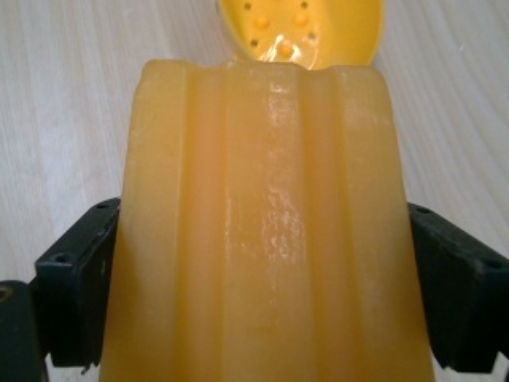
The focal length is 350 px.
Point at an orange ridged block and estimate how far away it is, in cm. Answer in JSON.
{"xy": [266, 285], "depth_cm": 7.5}
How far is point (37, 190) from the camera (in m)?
0.18
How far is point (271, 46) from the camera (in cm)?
19.9
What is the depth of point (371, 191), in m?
0.08
